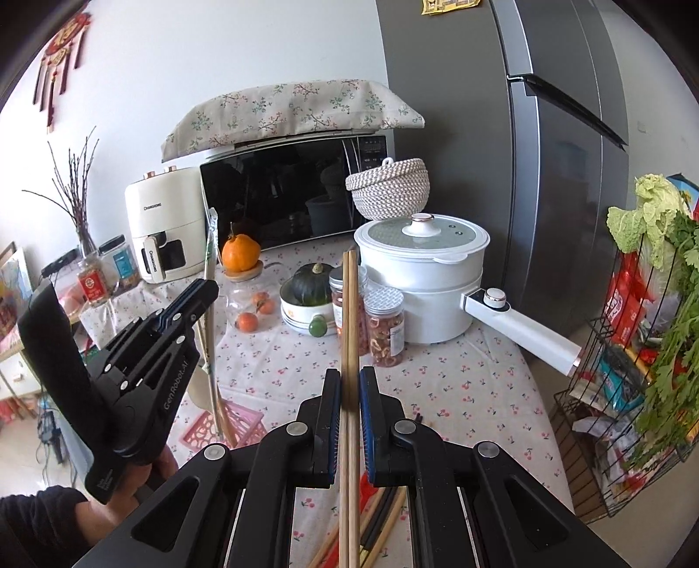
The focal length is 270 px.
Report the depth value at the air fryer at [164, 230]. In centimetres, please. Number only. 53.3
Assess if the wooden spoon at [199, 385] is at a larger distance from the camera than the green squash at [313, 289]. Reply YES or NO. NO
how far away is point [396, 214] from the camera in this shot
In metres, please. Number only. 0.482
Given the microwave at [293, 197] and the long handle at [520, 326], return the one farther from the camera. microwave
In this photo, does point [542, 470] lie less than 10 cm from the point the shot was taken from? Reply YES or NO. NO
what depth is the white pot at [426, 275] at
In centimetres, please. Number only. 37.0
